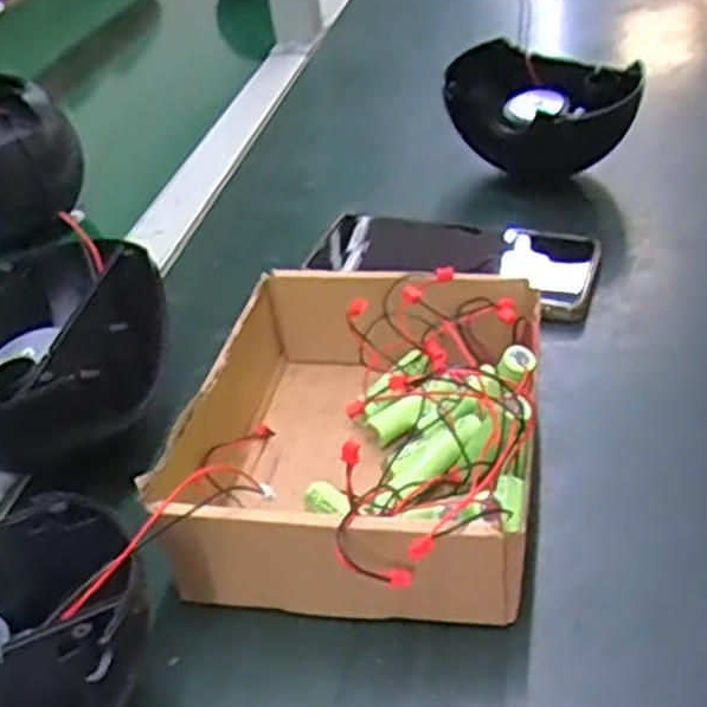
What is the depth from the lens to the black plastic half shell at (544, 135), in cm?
61.7
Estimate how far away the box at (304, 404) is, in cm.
38.4
